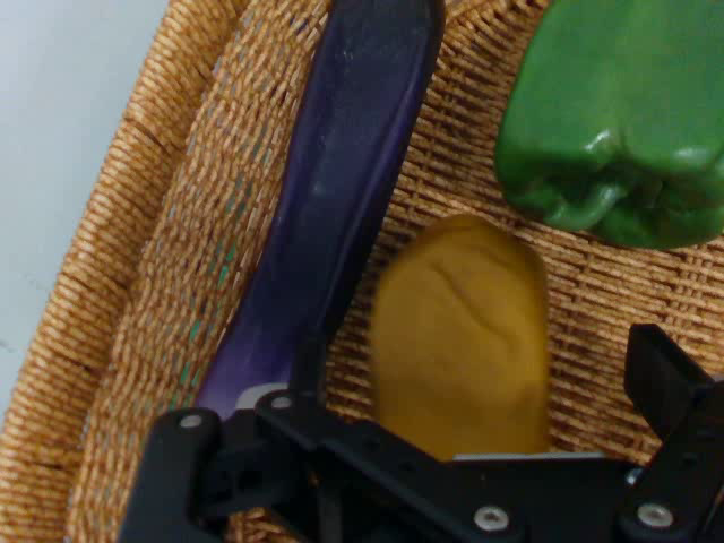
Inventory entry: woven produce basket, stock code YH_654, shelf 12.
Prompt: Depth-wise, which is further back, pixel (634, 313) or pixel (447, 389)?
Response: Pixel (634, 313)

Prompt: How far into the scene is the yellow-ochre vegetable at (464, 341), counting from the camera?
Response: About 6.9 inches

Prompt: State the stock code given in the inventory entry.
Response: Stock code YH_654

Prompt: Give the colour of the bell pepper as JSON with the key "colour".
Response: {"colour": "green"}

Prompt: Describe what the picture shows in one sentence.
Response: A black gripper reaches into a woven basket holding a long purple eggplant, a green bell pepper and a yellow-brown, rounded item.

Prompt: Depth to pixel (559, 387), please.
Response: About 8.5 inches

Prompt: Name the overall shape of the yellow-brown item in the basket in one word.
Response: Oval

